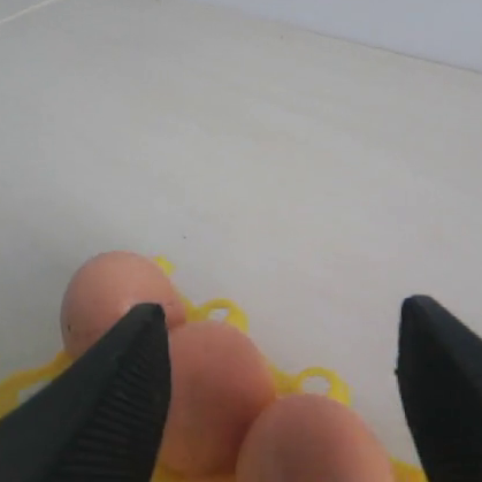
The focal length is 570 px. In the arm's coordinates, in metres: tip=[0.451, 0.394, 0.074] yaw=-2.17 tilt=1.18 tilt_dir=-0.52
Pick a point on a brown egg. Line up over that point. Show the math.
Brown egg: at (114, 281)
Where the gripper would land: (305, 425)
Error right in the image ≈ -0.066 m
Error up in the image ≈ 0.057 m
Image right, in the arm's axes = (cos(yaw), sin(yaw)) = (cos(-2.17), sin(-2.17)) = (-0.564, -0.826)
Image up, in the arm's axes = (-sin(yaw), cos(yaw)) = (0.826, -0.564)
Move = error right × image right + error up × image up = -0.066 × (-0.564, -0.826) + 0.057 × (0.826, -0.564) = (0.084, 0.022) m
Goal = tip + move = (0.451, 0.394) + (0.084, 0.022) = (0.535, 0.416) m
Distance to move = √(0.084² + 0.022²) = 0.087 m
Lined up to begin with (within 0.02 m)? 0.087 ≥ 0.02, so no
